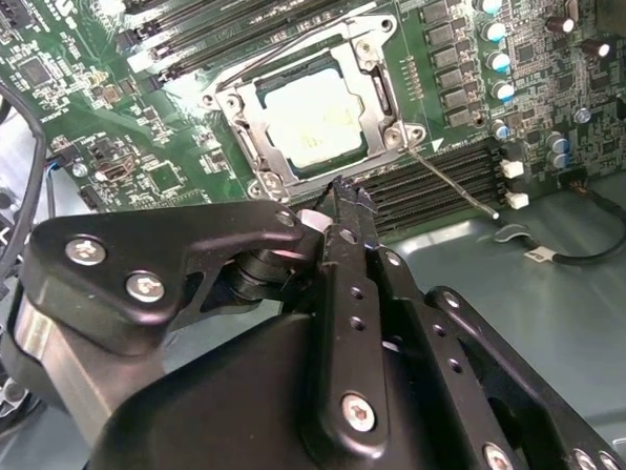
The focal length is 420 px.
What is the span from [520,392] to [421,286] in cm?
13.7

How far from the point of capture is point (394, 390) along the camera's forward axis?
7.8cm

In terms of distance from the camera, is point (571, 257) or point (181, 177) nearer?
point (571, 257)

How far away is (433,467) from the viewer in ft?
0.219

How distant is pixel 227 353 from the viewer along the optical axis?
0.071 meters

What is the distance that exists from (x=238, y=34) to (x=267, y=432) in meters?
0.180

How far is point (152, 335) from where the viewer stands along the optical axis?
6.9 centimetres

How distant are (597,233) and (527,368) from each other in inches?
5.59

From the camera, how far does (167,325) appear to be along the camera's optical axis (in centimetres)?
7.0

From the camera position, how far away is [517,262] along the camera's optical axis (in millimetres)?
213

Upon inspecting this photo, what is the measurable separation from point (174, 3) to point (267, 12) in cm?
4.1

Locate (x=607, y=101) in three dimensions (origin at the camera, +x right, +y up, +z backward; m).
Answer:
(0.149, 0.067, -0.207)

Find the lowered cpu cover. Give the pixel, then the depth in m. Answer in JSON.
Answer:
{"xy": [252, 138], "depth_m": 0.216}

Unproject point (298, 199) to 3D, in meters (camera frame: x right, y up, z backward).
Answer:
(-0.008, 0.021, -0.240)

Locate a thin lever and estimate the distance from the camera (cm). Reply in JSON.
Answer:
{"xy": [456, 183], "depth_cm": 23.1}

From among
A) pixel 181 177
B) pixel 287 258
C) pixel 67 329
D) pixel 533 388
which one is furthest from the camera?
pixel 181 177

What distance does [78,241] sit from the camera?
0.241 ft

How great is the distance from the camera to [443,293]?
112 millimetres

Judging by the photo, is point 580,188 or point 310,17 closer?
point 310,17
